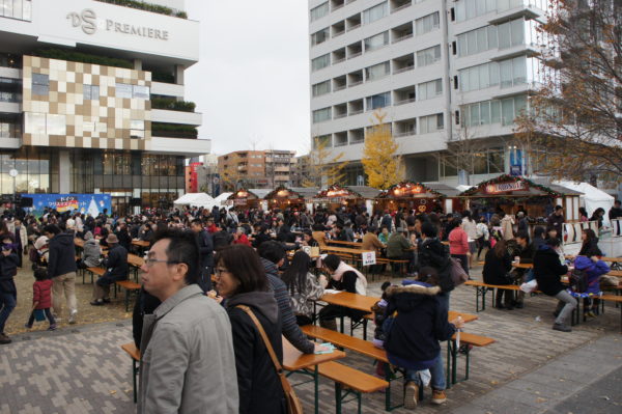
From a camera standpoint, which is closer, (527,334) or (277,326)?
(277,326)

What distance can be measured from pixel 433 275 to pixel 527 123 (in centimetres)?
1284

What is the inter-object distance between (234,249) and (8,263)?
6.16m

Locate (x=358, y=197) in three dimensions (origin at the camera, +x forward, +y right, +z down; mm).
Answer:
(25266, 2760, -546)

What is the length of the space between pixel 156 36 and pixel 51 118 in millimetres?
14446

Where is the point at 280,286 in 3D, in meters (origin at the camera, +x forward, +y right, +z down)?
(3.88, -0.27, 0.72)

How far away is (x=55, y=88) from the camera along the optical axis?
41219 millimetres

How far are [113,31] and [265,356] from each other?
5120 centimetres

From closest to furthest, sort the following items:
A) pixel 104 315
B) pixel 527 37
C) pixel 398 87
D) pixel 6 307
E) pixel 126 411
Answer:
pixel 126 411
pixel 6 307
pixel 104 315
pixel 527 37
pixel 398 87

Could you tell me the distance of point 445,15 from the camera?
128ft

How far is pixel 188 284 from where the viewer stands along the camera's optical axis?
213 centimetres

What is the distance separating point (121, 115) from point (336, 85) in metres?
23.4

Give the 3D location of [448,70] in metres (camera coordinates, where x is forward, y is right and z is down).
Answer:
(38.91, 12.38, -12.33)

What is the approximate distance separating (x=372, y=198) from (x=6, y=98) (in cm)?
3886

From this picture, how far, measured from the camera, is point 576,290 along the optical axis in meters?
7.77

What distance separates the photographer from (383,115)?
142 feet

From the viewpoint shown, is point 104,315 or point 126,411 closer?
point 126,411

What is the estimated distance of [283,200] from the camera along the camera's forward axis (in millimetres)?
32062

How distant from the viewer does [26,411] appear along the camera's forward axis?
4637 mm

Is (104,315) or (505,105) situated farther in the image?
(505,105)

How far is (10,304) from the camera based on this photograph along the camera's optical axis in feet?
22.7

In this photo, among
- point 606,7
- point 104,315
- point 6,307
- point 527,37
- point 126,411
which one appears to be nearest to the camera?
point 126,411

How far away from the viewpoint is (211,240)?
424 inches
